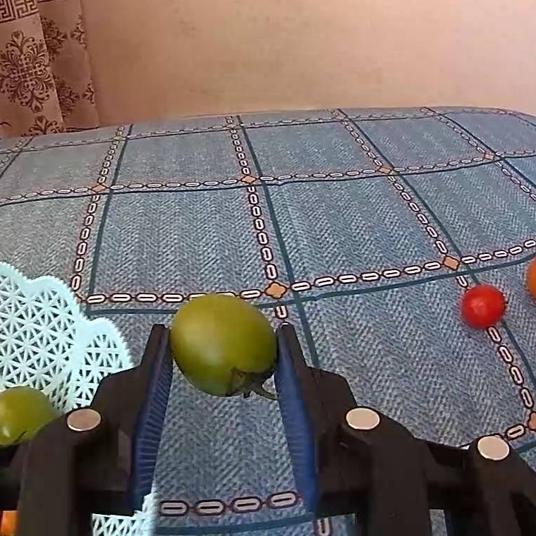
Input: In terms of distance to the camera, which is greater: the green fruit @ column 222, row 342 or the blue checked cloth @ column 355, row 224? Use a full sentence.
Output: For the green fruit @ column 222, row 342 versus the blue checked cloth @ column 355, row 224, the deeper object is the blue checked cloth.
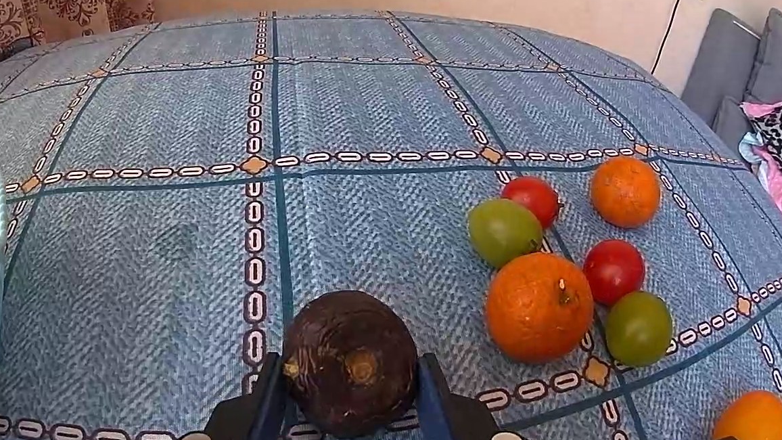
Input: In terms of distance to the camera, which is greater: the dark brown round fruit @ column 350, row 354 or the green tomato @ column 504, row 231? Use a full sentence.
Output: For the dark brown round fruit @ column 350, row 354 versus the green tomato @ column 504, row 231, the deeper object is the green tomato.
